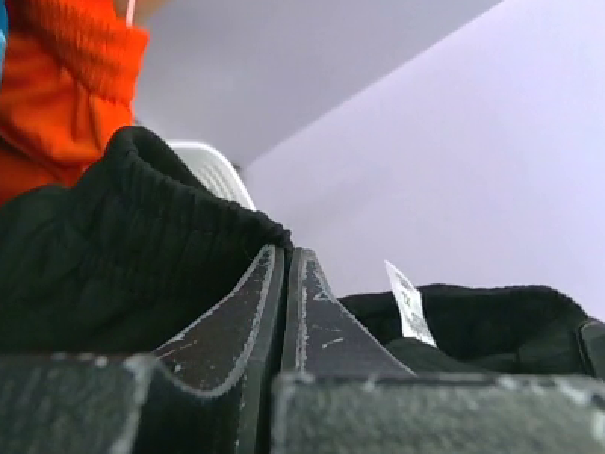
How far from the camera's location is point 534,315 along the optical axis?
31.6cm

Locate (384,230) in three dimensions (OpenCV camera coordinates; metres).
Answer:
(0.136, 0.005, 0.973)

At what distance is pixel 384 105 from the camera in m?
1.02

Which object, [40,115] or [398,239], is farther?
[398,239]

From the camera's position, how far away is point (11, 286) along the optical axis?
0.20m

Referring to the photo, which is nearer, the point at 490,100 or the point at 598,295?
the point at 598,295

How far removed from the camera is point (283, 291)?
0.11m

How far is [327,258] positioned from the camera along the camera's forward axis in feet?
3.38

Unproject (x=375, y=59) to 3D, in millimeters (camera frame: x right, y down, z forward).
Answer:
(124, -282, 981)

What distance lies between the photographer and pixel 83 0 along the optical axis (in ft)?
1.53

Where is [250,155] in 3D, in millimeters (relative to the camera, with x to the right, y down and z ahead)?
(-101, -142, 1160)

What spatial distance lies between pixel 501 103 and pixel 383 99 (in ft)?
0.69

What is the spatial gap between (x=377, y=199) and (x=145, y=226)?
833 mm

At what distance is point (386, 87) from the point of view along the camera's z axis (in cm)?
102.0

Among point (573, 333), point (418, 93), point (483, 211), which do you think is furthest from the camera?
point (418, 93)

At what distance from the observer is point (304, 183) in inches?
42.83

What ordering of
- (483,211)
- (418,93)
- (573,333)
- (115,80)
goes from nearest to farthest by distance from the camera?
(573,333) < (115,80) < (483,211) < (418,93)

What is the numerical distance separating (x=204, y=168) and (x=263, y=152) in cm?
20.6

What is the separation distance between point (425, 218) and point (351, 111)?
0.25 m

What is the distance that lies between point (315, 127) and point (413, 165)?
22.5cm

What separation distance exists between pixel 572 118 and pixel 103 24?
0.69 m

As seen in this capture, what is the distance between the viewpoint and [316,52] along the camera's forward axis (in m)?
0.93

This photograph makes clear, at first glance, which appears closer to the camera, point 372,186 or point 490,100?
point 490,100
